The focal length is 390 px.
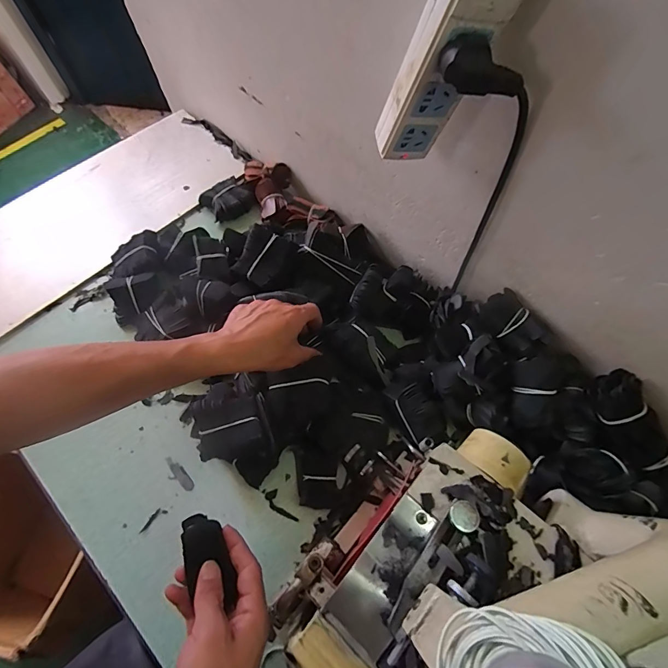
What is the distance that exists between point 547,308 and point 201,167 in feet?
1.98

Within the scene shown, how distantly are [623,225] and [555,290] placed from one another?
107 millimetres

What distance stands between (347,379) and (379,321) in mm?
104

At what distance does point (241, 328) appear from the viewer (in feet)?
1.30

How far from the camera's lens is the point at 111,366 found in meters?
0.32

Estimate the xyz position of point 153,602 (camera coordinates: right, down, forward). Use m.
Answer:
(-0.194, 0.289, 0.416)

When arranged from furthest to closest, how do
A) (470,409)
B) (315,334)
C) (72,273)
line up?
(72,273), (315,334), (470,409)

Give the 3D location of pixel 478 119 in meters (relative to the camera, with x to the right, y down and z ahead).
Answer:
(0.132, -0.196, 0.352)

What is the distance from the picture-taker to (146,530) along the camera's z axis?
17.59 inches

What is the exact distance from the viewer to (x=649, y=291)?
1.135ft

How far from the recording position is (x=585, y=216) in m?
0.34

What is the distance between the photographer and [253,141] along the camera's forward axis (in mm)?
673

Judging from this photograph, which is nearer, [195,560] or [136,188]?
[195,560]

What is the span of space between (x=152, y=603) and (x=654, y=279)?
1.929 ft

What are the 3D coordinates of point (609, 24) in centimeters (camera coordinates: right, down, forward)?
(17.6, -19.8, 24.6)

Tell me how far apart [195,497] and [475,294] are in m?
0.44

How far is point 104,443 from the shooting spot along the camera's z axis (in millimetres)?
490

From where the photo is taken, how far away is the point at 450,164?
41.2 centimetres

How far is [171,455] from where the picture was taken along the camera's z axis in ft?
1.58

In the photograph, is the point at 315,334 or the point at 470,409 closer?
the point at 470,409

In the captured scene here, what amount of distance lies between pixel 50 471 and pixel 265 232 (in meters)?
0.40

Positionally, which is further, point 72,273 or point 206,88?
point 206,88

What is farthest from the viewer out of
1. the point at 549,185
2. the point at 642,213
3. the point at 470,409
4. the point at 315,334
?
the point at 315,334
